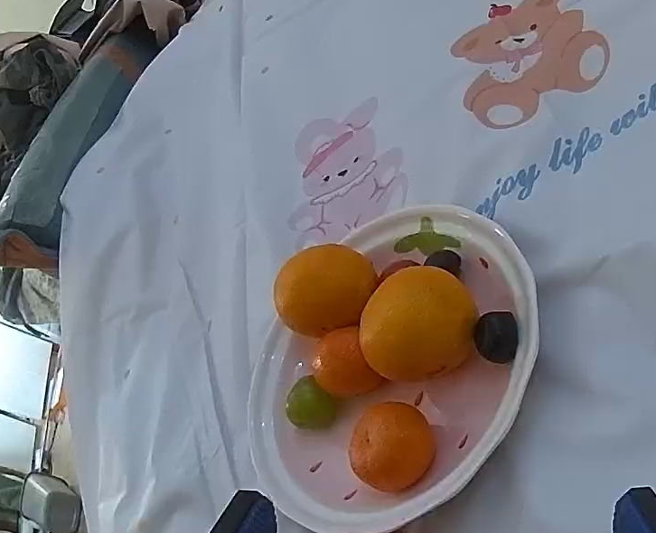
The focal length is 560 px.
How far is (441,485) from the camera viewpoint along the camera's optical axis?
23.4cm

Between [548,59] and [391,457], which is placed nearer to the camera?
[391,457]

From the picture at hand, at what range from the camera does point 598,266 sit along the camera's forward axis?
241mm

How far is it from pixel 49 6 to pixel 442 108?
1581 millimetres

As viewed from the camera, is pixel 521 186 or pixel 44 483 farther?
pixel 44 483

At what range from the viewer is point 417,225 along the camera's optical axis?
0.341 m

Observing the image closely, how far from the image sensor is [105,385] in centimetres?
55.0

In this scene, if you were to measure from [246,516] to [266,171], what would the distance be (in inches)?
17.08

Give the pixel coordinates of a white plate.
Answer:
(286, 475)

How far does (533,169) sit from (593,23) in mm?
121

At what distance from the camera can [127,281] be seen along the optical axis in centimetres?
58.7

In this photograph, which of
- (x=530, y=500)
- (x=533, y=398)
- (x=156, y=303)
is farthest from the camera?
(x=156, y=303)

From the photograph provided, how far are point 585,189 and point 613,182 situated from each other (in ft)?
0.051

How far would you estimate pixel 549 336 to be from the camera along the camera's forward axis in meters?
0.245

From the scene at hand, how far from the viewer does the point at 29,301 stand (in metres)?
0.933

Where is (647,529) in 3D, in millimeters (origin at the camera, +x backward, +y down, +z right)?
(-80, 47, 57)

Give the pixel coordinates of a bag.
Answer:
(60,114)

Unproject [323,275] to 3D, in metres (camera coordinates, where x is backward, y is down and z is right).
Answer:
(-0.321, 0.005, -0.002)

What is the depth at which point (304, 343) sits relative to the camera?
0.371m
